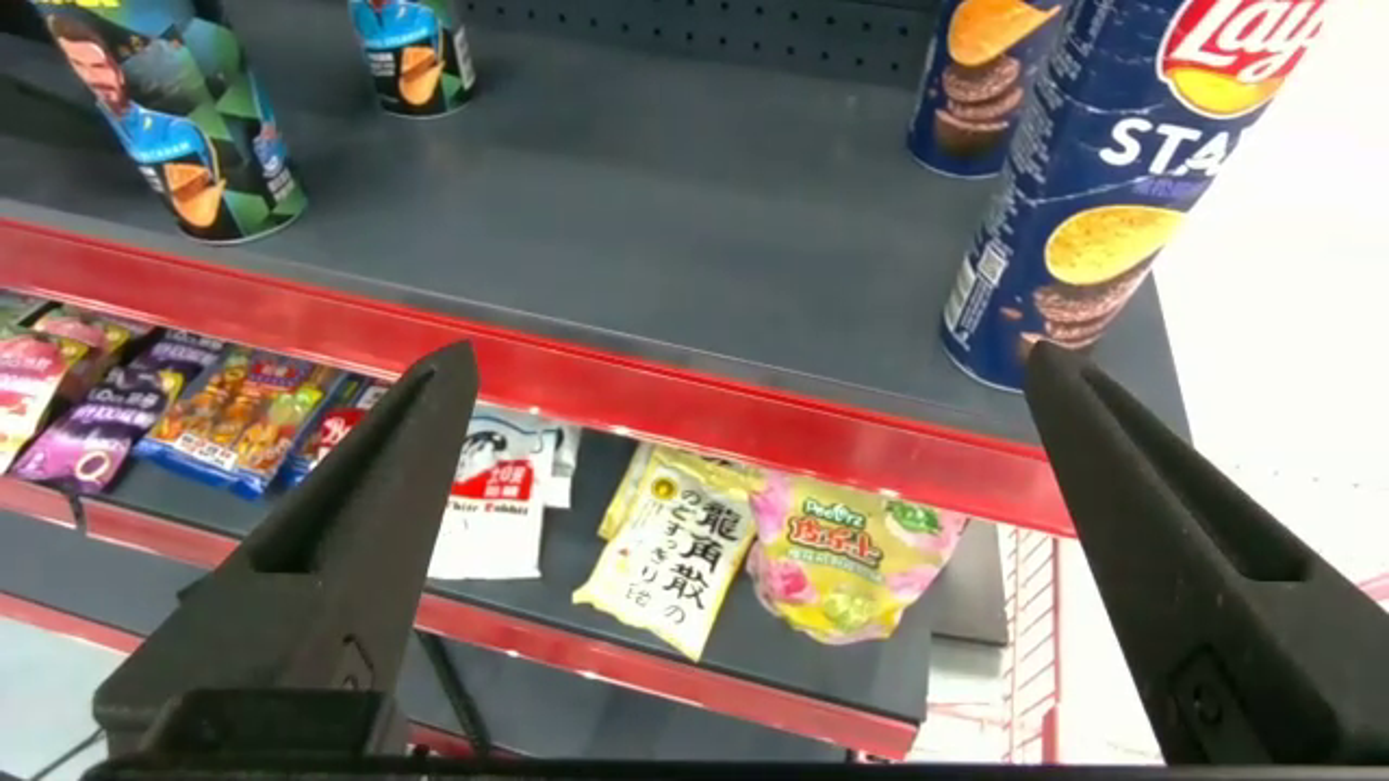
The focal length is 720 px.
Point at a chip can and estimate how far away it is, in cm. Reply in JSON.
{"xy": [1164, 74], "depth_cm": 20.5}
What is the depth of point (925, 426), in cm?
31.1
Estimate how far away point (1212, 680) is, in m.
0.08
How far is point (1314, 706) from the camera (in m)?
0.06
